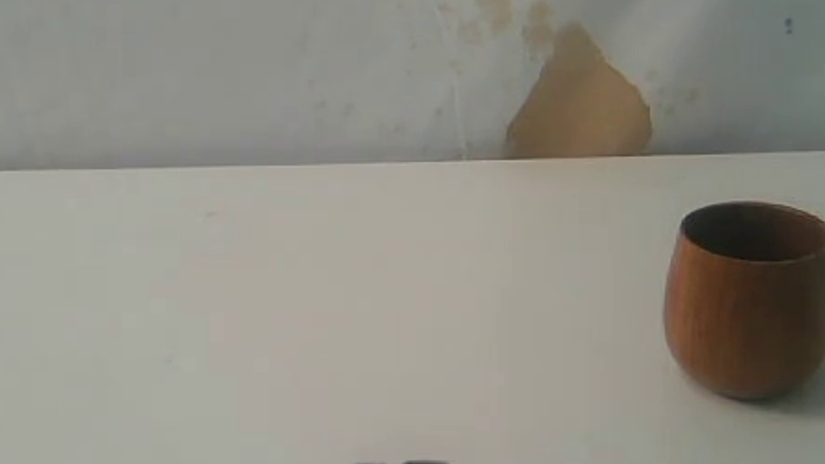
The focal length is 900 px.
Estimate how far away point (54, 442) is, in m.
0.44
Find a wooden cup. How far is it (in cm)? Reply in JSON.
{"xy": [752, 271], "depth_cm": 38.1}
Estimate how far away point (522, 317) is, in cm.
50.3
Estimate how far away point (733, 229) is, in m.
0.43
